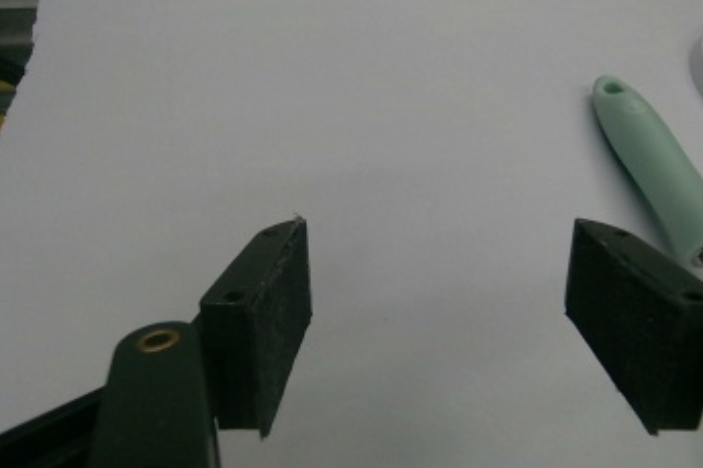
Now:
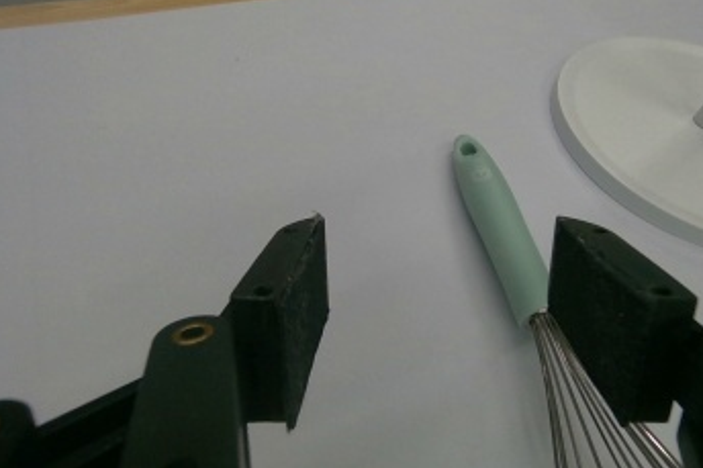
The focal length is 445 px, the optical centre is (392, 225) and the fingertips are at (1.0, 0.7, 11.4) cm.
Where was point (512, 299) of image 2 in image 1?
[673, 232]
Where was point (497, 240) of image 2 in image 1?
[655, 169]
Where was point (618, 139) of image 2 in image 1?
out of view
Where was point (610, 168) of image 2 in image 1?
out of view
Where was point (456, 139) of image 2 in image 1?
[597, 80]
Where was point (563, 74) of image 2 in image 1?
out of view
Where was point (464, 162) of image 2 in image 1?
[611, 98]
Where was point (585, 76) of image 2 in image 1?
out of view
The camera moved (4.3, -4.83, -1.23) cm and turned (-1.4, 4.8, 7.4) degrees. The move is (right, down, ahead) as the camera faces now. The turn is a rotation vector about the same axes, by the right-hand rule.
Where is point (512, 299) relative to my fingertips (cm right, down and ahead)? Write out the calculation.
Match in image 1: (673, 232)
Lens distortion: small
Corrected for the turn = (673, 232) rotated by (1.4, -4.8, -7.4) degrees = (622, 189)
Shift in x = 622 - 512 = 110 px
Pixels from centre = 622 - 392 = 230 px
Depth = (focal length * move right - pixels from centre * move ahead) / shift = (445 * 4.3 - 230 * (-1.23)) / 110 = (1913.5 - (-282.9)) / 110 = 2196.4 / 110 = 20.0 cm
Right of the camera = (x - centre x) * depth / focal length = (512 - 392) * 20.0 / 445 = 5.4 cm
Down from the camera = (y - centre y) * depth / focal length = (299 - 225) * 20.0 / 445 = 3.3 cm
From the fingertips = (right, down, depth) - fingertips = (5.4, 3.3, 20.0) - (1.0, 0.7, 11.4) = (4.4, 2.6, 8.6) cm
Between the fingers? no
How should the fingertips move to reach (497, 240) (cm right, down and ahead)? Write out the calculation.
Match in image 1: (655, 169)
Lens distortion: small
Corrected for the turn = (655, 169) rotated by (1.4, -4.8, -7.4) degrees = (598, 131)
Shift in y = 131 - 240 = -109 px
Pixels from centre = 131 - 225 = -94 px
Depth = (focal length * move down - pixels from centre * move ahead) / shift = (445 * (-4.83) - (-94) * (-1.23)) / (-109) = (-2149.35 - 115.62) / (-109) = -2264.97 / (-109) = 20.8 cm
Right of the camera = (x - centre x) * depth / focal length = (497 - 392) * 20.8 / 445 = 4.9 cm
Down from the camera = (y - centre y) * depth / focal length = (240 - 225) * 20.8 / 445 = 0.7 cm
From the fingertips = (right, down, depth) - fingertips = (4.9, 0.7, 20.8) - (1.0, 0.7, 11.4) = (3.9, 0.0, 9.4) cm
Between the fingers? no
